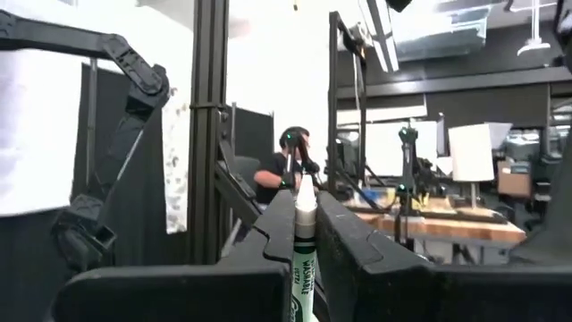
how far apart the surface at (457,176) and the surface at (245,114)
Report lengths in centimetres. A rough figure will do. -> 260 centimetres
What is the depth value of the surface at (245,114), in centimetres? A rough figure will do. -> 350 centimetres
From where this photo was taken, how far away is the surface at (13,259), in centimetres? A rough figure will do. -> 174 centimetres
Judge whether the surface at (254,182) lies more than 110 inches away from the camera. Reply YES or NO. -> NO
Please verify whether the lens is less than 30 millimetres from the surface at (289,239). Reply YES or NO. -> NO
